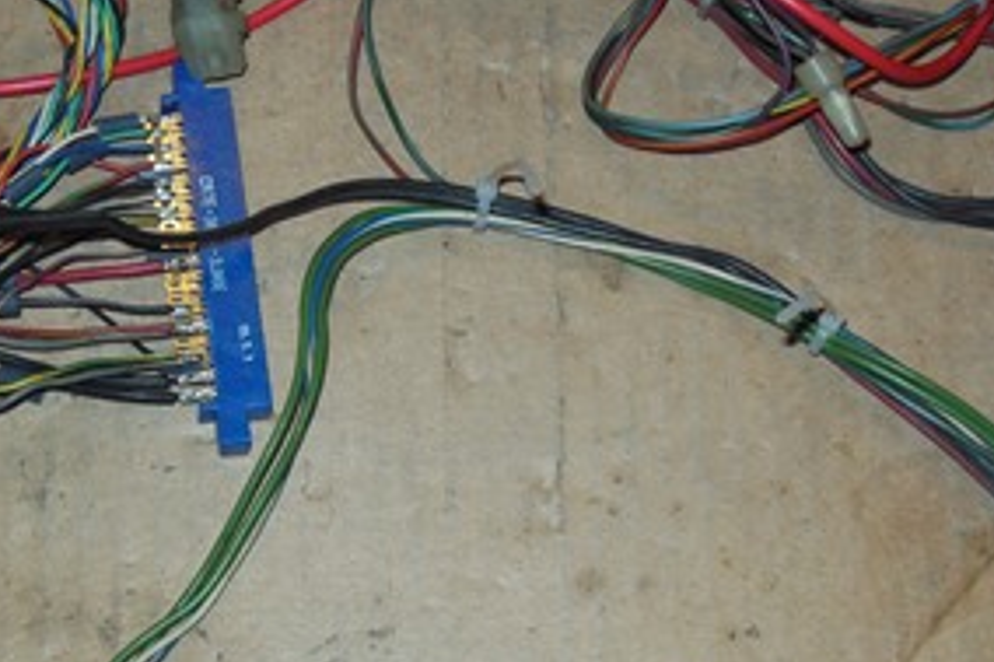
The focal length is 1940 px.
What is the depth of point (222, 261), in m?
0.44
